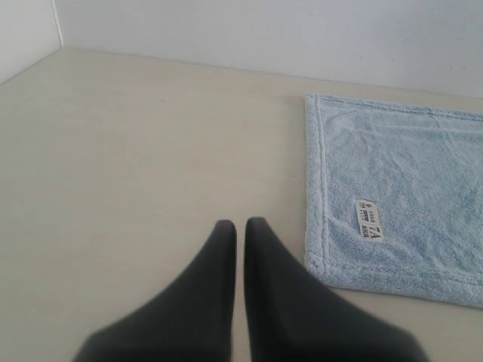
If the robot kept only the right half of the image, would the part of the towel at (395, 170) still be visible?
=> Yes
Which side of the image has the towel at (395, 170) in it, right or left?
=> Right
